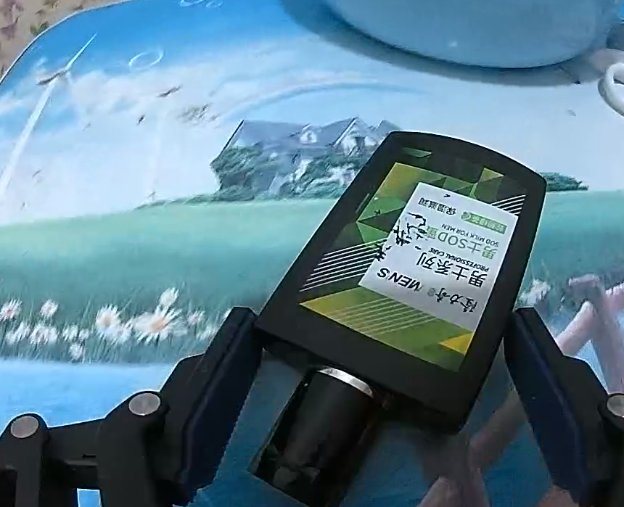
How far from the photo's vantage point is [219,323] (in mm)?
137

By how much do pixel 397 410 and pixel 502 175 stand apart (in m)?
0.080

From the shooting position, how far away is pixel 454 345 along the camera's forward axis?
105 mm

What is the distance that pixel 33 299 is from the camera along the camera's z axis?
0.474ft

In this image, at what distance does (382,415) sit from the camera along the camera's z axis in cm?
11.4

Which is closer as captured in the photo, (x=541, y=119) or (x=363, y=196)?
(x=363, y=196)

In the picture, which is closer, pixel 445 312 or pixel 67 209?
pixel 445 312

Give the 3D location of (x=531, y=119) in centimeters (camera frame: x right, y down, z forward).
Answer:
(10.2, -6.2, 18.3)

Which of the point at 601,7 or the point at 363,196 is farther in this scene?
the point at 601,7

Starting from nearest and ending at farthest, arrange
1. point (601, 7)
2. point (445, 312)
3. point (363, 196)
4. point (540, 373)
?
point (540, 373)
point (445, 312)
point (363, 196)
point (601, 7)

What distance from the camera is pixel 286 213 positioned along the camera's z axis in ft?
0.523

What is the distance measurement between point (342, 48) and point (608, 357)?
7.65 inches

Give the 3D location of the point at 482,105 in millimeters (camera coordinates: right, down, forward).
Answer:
(79, -69, 189)

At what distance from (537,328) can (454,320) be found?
21 mm

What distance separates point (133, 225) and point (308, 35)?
14.6 centimetres

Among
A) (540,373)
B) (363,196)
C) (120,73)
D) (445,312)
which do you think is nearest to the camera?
(540,373)

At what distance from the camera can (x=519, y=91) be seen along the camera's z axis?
0.195 meters

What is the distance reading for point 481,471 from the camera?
0.106m

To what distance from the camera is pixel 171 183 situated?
0.561 ft

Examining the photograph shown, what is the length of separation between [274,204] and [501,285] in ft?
0.281

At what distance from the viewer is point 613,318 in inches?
4.93

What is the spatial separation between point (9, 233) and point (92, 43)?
0.154 metres

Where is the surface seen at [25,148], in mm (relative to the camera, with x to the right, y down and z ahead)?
(-152, -48, 193)
